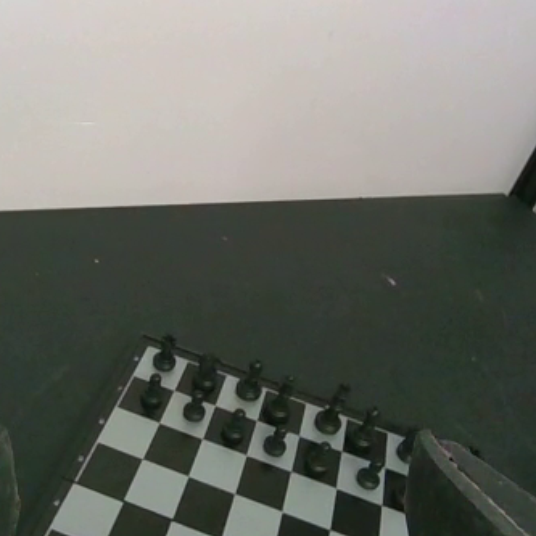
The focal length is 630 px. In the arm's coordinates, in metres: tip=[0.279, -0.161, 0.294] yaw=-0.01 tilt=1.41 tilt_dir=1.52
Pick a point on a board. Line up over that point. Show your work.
Board: pixel (177, 533)
Spot straight below the gripper: below the image
Gap right in the image ≈ 0.036 m
Gap up in the image ≈ 0.149 m
Image right, in the arm's axes = (cos(yaw), sin(yaw)) = (cos(-0.01), sin(-0.01)) = (1.000, -0.010)
Image up, in the arm's axes = (-sin(yaw), cos(yaw)) = (0.010, 1.000)
Move = gap right × image right + gap up × image up = 0.036 × (1.000, -0.010) + 0.149 × (0.010, 1.000) = (0.037, 0.149) m
Target = tip + move = (0.279, -0.161) + (0.037, 0.149) = (0.316, -0.012) m
Length of the move = √(0.037² + 0.149²) = 0.154 m
Lined up already (within 0.02 m)? 0.154 ≥ 0.02, so no
